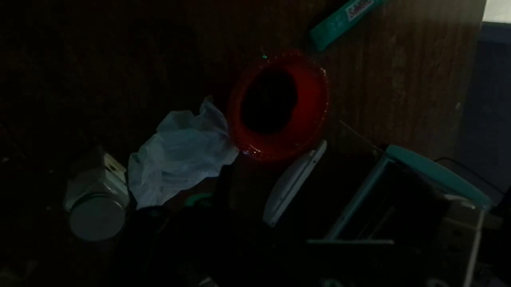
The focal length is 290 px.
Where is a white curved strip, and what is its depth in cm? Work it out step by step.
Position in the image: (295, 183)
Edges: (283, 173), (301, 186)
Apparent size = √((301 − 283)² + (186 − 173)²) = 22 px
Real size ≈ 3.5 cm
Distance from the camera = focal length × real size ÷ apparent size = 290 × 3.5 ÷ 22 = 46.1 cm
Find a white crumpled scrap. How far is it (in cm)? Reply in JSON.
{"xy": [183, 155], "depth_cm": 37.1}
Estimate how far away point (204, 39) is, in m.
0.333
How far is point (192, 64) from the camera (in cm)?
33.9
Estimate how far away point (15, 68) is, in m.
0.266
